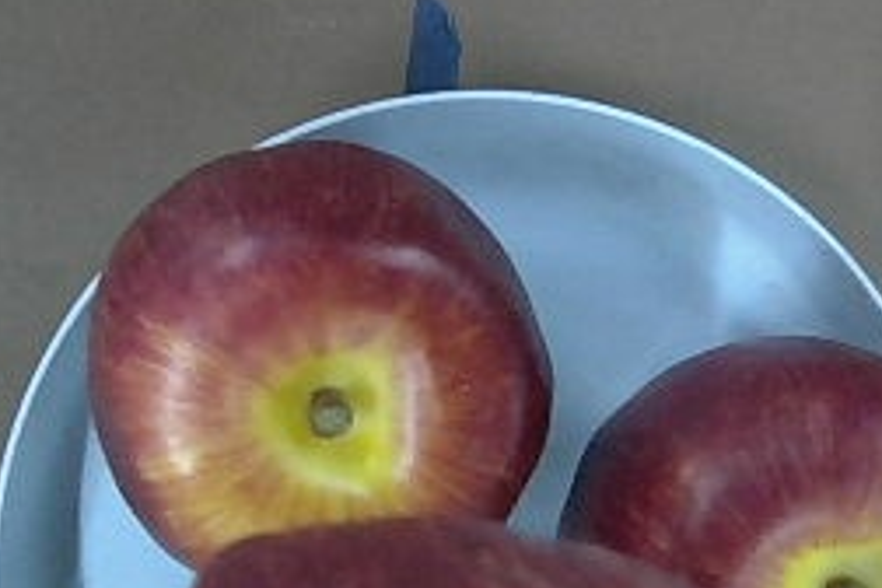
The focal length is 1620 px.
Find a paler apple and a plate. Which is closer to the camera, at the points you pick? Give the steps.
Paler apple: at (316, 348), depth ≈ 24.6 cm
Plate: at (659, 253), depth ≈ 31.0 cm
Compare the depths: 24.6 < 31.0
Closer: paler apple
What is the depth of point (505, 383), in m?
0.25
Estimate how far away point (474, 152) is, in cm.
29.8
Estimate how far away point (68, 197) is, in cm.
31.1
